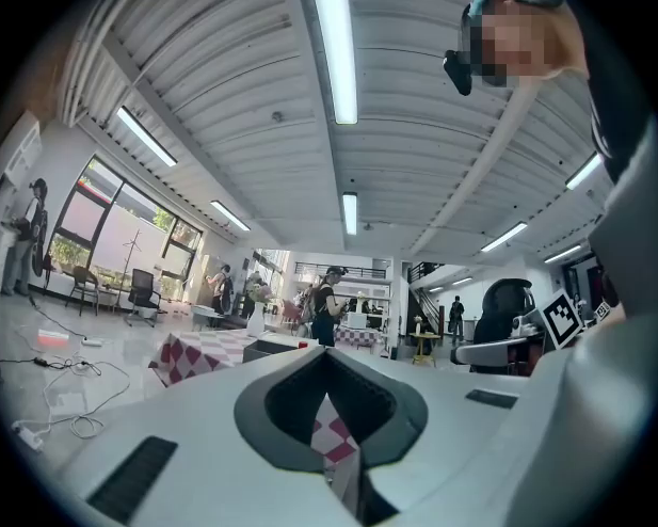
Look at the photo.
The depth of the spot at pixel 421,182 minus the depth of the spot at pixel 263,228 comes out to -6 feet.
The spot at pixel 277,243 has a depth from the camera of 15 feet.
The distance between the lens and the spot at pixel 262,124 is 5 feet.
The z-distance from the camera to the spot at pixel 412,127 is 4 feet.
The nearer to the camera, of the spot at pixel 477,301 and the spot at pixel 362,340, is the spot at pixel 362,340.
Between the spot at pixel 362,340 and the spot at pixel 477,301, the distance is 16 feet.
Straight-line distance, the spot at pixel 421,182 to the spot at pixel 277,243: 13 feet.
